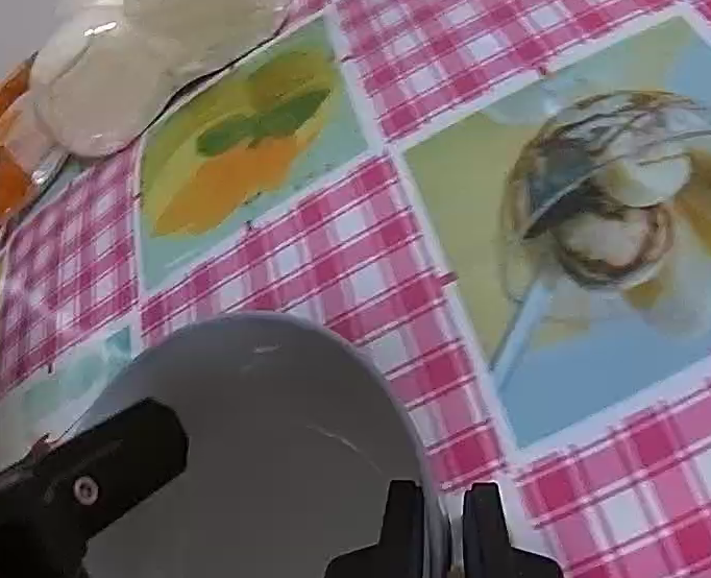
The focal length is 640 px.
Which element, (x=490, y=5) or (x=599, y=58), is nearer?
(x=599, y=58)

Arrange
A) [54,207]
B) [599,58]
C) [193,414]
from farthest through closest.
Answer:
[54,207] > [599,58] > [193,414]

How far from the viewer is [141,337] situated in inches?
9.92

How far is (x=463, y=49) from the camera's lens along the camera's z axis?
0.233m

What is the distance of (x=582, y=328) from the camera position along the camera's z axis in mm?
162

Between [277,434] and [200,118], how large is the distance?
0.199 metres

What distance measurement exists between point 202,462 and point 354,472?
44 mm

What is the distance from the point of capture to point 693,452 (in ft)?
0.434

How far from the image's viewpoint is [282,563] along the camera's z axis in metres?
0.147

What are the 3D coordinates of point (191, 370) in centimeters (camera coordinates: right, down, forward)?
(-4.2, 2.0, 15.8)

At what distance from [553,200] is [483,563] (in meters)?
0.124

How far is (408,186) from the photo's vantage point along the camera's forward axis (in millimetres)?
214

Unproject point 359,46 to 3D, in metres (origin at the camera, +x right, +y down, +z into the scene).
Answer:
(0.000, -0.105, 0.266)

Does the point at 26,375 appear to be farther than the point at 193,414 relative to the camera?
Yes

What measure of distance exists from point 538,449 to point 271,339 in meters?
0.071

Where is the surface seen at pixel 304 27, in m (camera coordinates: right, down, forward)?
(-0.028, -0.130, 0.301)

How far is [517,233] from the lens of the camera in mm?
185

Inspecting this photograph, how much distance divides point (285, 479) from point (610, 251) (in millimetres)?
106

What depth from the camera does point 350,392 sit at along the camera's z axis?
0.139 meters

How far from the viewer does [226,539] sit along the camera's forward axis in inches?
6.00

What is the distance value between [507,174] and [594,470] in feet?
0.317

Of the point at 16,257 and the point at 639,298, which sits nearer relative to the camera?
the point at 639,298

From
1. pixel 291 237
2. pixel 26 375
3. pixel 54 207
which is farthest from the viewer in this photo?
pixel 54 207
